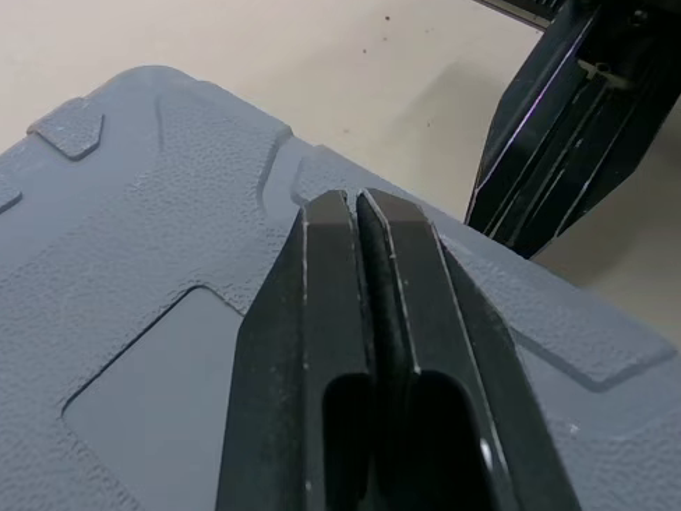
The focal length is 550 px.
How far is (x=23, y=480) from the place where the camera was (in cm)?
8.1

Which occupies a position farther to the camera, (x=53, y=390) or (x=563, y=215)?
(x=563, y=215)

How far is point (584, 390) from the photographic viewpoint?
0.086 meters

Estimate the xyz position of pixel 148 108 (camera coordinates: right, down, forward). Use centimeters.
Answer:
(-4.4, -3.4, 12.2)

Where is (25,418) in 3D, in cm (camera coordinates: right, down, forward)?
(-5.1, 2.6, 8.6)

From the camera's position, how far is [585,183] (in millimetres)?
136

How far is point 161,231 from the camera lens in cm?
10.4

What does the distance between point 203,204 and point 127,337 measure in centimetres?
2.9

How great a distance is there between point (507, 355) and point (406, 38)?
0.583 ft

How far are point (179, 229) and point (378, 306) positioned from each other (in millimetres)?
52

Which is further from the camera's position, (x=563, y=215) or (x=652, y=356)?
(x=563, y=215)

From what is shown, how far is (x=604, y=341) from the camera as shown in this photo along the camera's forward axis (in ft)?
0.293

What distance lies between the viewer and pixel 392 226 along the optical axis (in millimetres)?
76

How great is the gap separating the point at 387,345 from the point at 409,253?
0.013 metres

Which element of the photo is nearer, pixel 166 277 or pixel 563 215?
pixel 166 277

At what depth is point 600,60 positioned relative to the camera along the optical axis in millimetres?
143

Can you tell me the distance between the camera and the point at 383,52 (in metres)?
0.209
